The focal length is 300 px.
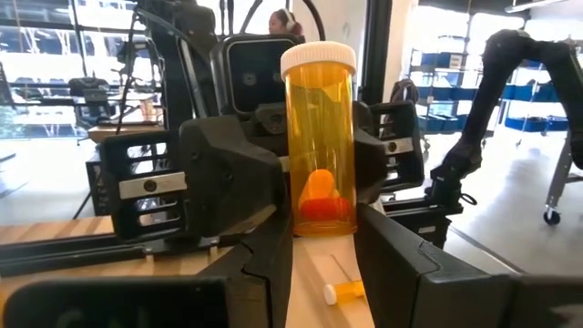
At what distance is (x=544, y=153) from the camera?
14.341ft

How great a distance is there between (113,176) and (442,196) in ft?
2.342

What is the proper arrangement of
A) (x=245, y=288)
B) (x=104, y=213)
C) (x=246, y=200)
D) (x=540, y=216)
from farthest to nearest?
1. (x=540, y=216)
2. (x=104, y=213)
3. (x=246, y=200)
4. (x=245, y=288)

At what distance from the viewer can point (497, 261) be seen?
75.50 inches

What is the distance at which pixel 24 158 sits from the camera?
3405 millimetres

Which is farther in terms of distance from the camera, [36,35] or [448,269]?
[36,35]

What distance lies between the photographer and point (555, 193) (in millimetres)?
2376

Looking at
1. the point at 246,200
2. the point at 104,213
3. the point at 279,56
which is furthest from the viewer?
the point at 104,213

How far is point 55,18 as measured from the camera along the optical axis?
3.253 metres

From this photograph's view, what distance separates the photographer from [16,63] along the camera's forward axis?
316.6cm

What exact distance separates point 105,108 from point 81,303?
398.2 cm

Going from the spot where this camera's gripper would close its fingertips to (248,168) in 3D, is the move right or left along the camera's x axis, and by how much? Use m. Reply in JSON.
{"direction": "left", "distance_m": 0.029}

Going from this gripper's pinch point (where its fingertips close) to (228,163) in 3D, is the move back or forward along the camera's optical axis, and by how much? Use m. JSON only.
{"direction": "forward", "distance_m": 0.021}

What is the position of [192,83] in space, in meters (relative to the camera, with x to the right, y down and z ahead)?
(-0.109, -0.089, 0.315)

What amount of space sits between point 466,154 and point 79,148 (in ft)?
13.711

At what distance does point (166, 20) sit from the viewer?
1.149ft

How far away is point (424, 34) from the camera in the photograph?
3.890 metres

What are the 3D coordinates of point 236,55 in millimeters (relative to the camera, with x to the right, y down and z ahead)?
(-34, -65, 173)

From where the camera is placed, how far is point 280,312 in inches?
2.96

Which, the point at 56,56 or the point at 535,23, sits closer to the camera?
the point at 56,56

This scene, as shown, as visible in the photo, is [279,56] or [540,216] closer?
[279,56]

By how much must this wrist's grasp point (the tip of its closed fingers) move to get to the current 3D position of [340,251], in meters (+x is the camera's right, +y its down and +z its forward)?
(0.075, 0.140, 0.443)

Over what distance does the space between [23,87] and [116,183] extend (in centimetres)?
418.2

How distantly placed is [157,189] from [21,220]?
287.5cm

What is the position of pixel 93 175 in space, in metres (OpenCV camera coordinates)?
(-1.503, 0.064, 2.186)

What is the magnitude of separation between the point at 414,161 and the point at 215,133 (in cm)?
12.6

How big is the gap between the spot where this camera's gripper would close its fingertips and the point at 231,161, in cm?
4.7
